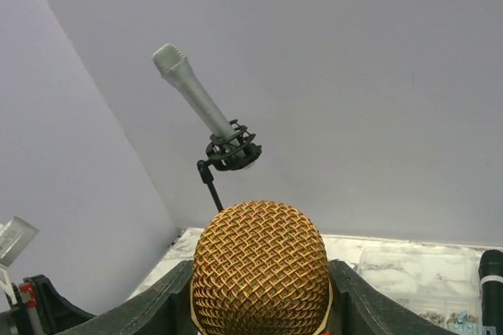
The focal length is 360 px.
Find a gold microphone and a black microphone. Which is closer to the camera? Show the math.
Gold microphone: pixel (262, 295), depth ≈ 10.5 cm
Black microphone: pixel (494, 269), depth ≈ 58.5 cm
Comparison: 10.5 < 58.5
Closer to the camera: gold microphone
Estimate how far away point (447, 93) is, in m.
0.550
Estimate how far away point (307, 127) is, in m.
0.682
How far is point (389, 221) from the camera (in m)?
0.743
